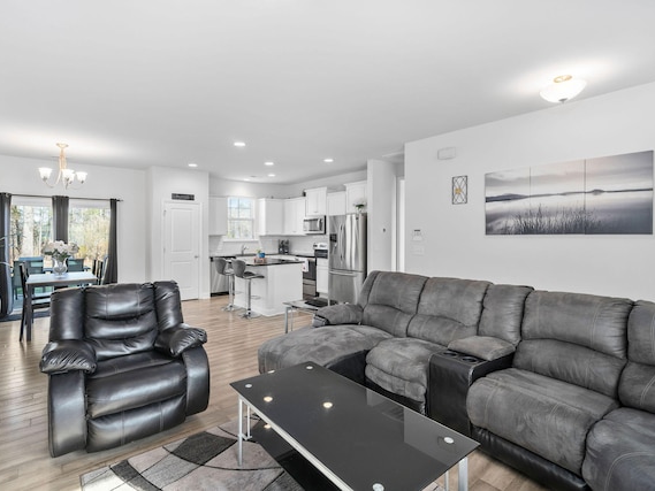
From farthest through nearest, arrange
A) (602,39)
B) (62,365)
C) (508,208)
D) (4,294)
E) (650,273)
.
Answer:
(4,294) → (508,208) → (650,273) → (602,39) → (62,365)

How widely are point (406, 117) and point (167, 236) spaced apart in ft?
16.9

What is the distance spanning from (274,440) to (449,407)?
44.5 inches

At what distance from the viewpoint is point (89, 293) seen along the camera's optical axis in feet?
8.99

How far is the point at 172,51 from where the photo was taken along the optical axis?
254 centimetres

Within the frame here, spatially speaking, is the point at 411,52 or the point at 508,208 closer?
the point at 411,52

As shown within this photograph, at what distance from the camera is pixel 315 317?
3662 millimetres

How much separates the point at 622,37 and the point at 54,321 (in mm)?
4427

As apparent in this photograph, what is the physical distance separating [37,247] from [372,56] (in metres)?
6.58

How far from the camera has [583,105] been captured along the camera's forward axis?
361 cm

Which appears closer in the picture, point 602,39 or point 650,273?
point 602,39

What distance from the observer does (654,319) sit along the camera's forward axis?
2.10m

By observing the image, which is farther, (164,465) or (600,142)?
(600,142)

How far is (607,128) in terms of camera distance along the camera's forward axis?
136 inches

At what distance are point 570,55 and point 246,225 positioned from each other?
722 centimetres

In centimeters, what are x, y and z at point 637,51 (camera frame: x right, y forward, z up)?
(226, 268, 142)

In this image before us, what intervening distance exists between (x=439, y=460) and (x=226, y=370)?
259 cm

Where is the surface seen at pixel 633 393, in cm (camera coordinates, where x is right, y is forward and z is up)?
(166, 198, -80)

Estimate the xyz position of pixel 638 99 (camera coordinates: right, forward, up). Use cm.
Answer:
(279, 330, 131)

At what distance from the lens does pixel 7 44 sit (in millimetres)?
2404

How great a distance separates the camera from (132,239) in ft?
23.0

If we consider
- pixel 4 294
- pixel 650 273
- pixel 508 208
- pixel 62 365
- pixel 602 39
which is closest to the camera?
pixel 62 365

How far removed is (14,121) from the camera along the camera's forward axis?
3992mm
